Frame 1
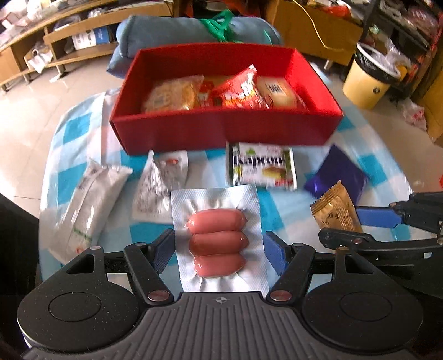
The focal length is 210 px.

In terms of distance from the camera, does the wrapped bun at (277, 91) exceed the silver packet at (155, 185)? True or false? True.
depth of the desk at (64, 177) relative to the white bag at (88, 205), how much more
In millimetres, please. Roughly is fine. 36
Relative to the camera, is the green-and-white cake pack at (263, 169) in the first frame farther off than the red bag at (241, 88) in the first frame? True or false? False.
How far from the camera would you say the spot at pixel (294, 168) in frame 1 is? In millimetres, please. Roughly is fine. 245
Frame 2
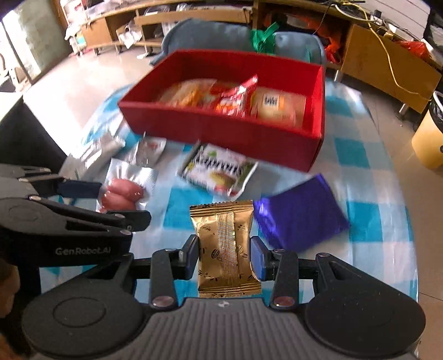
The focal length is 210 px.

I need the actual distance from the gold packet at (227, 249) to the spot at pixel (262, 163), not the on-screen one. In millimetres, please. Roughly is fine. 155
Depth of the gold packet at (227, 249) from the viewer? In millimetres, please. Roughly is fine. 138
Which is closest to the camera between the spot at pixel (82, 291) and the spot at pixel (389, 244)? spot at pixel (82, 291)
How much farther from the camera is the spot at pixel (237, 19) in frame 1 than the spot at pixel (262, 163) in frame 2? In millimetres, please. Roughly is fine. 127
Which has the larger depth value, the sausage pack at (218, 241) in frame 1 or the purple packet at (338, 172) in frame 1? purple packet
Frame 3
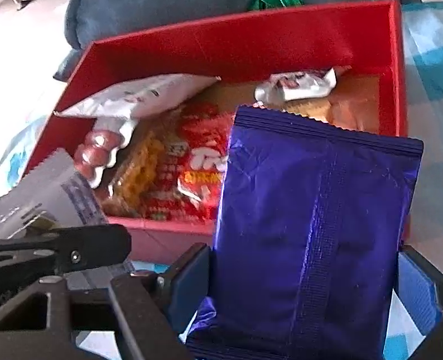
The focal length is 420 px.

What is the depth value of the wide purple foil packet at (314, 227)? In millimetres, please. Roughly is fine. 134
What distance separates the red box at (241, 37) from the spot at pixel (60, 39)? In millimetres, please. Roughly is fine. 984
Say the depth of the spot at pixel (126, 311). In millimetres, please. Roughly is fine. 81
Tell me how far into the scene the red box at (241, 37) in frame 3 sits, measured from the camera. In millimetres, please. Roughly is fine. 328
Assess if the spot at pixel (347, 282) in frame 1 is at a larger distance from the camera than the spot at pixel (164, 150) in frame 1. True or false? False.
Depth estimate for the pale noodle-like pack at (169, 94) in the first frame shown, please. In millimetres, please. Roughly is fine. 258
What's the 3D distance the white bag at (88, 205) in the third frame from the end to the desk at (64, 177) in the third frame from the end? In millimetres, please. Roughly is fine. 92
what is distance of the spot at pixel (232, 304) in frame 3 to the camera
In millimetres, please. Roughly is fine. 134
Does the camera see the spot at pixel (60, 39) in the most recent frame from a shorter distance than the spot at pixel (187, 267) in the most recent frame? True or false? False.
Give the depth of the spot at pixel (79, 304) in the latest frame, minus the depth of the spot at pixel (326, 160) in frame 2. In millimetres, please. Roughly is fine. -171
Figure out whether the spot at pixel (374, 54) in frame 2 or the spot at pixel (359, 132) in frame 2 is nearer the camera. spot at pixel (359, 132) in frame 2
